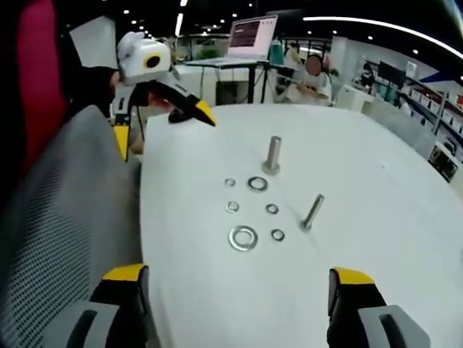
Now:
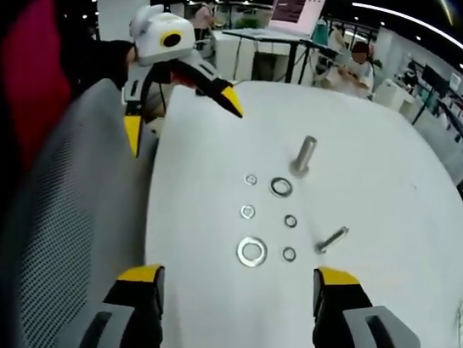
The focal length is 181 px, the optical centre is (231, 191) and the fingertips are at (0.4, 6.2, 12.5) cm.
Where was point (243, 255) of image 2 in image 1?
[235, 241]
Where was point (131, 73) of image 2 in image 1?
[117, 92]
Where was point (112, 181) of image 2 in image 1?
[105, 193]
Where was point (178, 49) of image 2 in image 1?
[157, 70]
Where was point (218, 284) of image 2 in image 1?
[217, 271]
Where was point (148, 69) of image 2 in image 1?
[132, 88]
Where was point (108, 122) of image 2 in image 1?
[96, 144]
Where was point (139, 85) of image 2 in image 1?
[125, 102]
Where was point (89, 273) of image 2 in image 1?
[85, 272]
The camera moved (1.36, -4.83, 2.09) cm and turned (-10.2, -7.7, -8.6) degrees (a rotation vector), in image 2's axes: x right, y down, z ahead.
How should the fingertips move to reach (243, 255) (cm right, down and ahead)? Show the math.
Same point in image 1: (235, 241)
Lens distortion: small
With the camera's turn undone = (235, 241) rotated by (10.2, 7.7, 8.6) degrees = (254, 210)
Shift in y = 210 − 255 = -45 px
Pixels from centre = 210 − 191 = 19 px
Depth = (focal length × move down − pixels from centre × move ahead) ÷ shift = (181 × (-4.83) − 19 × 2.09) ÷ (-45) = (-874.23 − 39.71) ÷ (-45) = -913.94 ÷ (-45) = 20.3 cm
Right of the camera ≈ 1.5 cm
Down from the camera ≈ 7.6 cm
Offset = (right, down, depth) − fingertips = (1.5, 7.6, 20.3) − (0.4, 6.2, 12.5) = (1.1, 1.4, 7.8) cm
Between the fingers? no
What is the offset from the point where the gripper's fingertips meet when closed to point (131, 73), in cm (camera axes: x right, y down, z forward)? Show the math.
Same point in image 1: (117, 92)
Lens distortion: large, but it mostly cancels out here
With the camera's turn undone = (117, 92) rotated by (10.2, 7.7, 8.6) degrees = (155, 39)
Shift in y = 39 − 73 = -34 px
Pixels from centre = 39 − 191 = -152 px
Depth = (focal length × move down − pixels from centre × move ahead) ÷ shift = (181 × (-4.83) − (-152) × 2.09) ÷ (-34) = (-874.23 − (-317.68)) ÷ (-34) = -556.55 ÷ (-34) = 16.4 cm
Right of the camera ≈ -12.5 cm
Down from the camera ≈ -14.6 cm
Offset = (right, down, depth) − fingertips = (-12.5, -14.6, 16.4) − (0.4, 6.2, 12.5) = (-12.9, -20.8, 3.9) cm
Between the fingers? no
